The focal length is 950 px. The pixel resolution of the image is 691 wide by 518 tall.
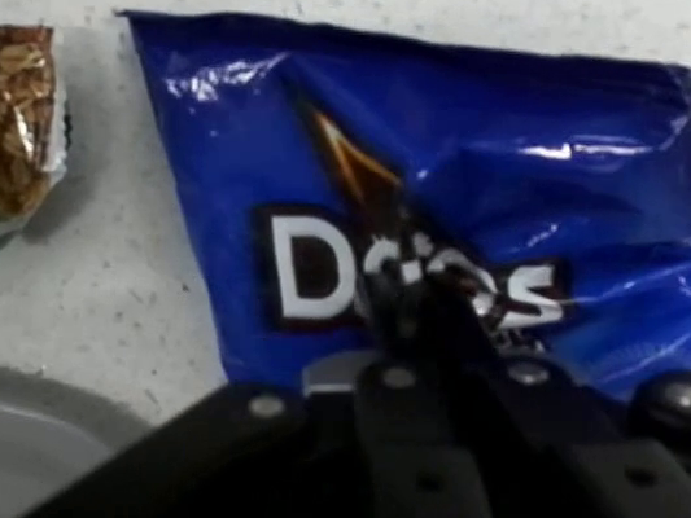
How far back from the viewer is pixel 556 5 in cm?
19.4

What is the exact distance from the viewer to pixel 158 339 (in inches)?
8.98

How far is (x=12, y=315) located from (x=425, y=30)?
120mm

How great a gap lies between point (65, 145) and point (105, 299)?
0.042m

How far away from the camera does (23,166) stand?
0.194 meters

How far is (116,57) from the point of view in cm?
20.1

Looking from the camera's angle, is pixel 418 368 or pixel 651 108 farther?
pixel 651 108

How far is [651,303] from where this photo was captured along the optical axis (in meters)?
0.167

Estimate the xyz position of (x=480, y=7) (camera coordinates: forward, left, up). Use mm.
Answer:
(195, -27, 51)

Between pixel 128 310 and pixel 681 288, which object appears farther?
pixel 128 310

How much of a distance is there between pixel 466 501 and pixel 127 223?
0.140m

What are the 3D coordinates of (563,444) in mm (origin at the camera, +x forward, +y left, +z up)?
(108, -24, -20)

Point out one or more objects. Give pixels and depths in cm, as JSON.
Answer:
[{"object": "bag", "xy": [516, 135], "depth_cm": 15.5}]

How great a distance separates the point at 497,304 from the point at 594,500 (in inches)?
2.55

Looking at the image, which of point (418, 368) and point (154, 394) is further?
point (154, 394)

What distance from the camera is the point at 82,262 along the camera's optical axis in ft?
0.724

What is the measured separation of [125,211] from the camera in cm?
21.5

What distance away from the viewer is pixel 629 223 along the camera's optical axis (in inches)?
6.34
